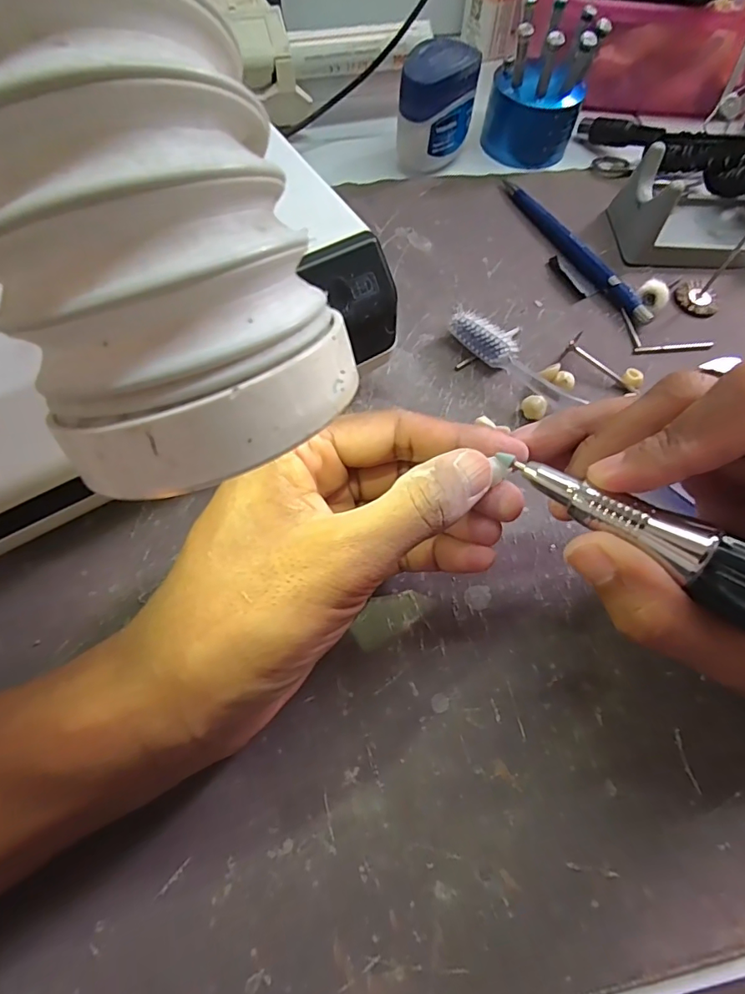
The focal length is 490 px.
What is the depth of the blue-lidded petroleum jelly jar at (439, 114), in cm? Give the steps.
Edge pixels: (447, 36), (424, 174)
True span across the line of sight ≈ 8.6 cm
Span in the image = √((447 − 424)² + (174 − 36)²) = 140 px
Distance from the camera = focal length × true span ÷ span in the image = 490 × 8.6 ÷ 140 = 30.1 cm
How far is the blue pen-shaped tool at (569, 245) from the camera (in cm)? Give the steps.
Edge pixels: (503, 182), (648, 323)
True span across the line of sight ≈ 11.9 cm
Span in the image = √((648 − 503)² + (323 − 182)²) = 202 px
Distance from the camera = focal length × true span ÷ span in the image = 490 × 11.9 ÷ 202 = 28.9 cm
